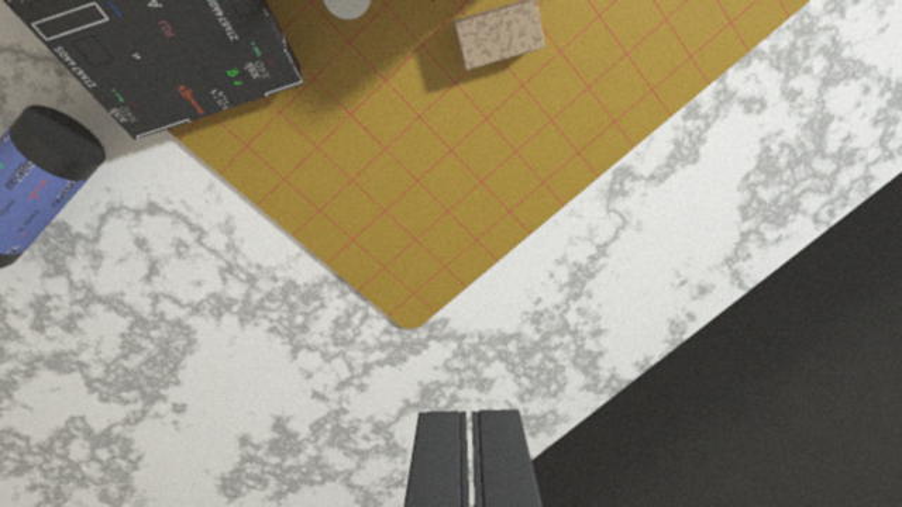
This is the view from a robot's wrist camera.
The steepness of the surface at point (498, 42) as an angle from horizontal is 0 degrees.
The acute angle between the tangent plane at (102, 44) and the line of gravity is 60 degrees.
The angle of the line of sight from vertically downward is 27 degrees.
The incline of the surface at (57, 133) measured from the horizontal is 90 degrees.
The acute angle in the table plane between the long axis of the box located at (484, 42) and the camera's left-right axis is 15 degrees.
